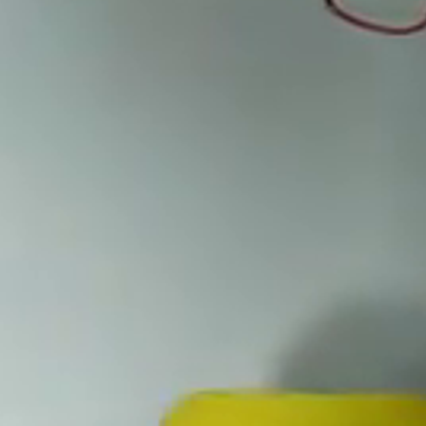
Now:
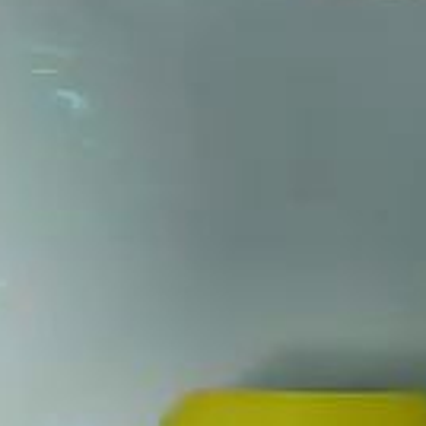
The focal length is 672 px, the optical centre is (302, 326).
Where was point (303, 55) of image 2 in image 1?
[289, 89]
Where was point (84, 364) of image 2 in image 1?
[80, 379]
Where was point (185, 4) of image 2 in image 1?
[178, 31]
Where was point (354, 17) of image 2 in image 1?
[339, 52]
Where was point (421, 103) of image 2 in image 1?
[397, 142]
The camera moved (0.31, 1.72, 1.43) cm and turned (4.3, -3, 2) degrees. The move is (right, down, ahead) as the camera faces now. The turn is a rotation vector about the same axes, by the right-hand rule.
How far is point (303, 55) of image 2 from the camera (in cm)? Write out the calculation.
In image 1: (289, 89)
Lens distortion: too large to triangulate
Depth ~ 14.9 cm
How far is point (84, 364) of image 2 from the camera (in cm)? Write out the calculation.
In image 1: (80, 379)
Lens distortion: too large to triangulate
Depth ~ 13.6 cm
